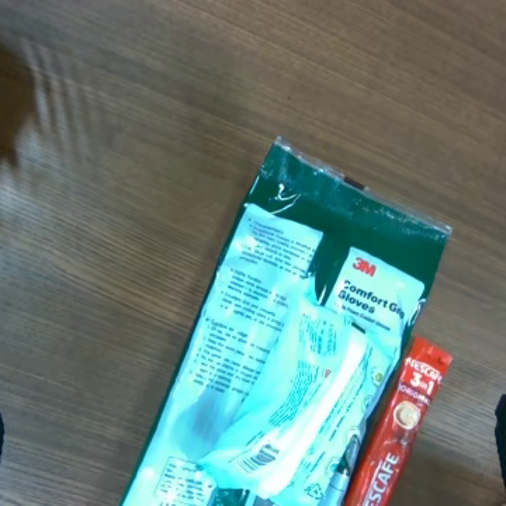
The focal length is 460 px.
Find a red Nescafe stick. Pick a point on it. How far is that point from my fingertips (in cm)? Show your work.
Where the fingertips would meet: at (255, 415), depth ≈ 9.5 cm
Red Nescafe stick: at (429, 360), depth ≈ 30.5 cm
Forward = object depth - fingertip depth = 30.5 - 9.5 = 21.0 cm
Right of the fingertips ≈ 11.4 cm
Down from the fingertips ≈ 3.8 cm
Straight-line distance = √(forward² + right² + down²) = √(21.0² + 11.4² + 3.8²) = 24.2 cm
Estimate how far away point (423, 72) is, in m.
0.344
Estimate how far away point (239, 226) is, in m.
0.289
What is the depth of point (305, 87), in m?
0.323
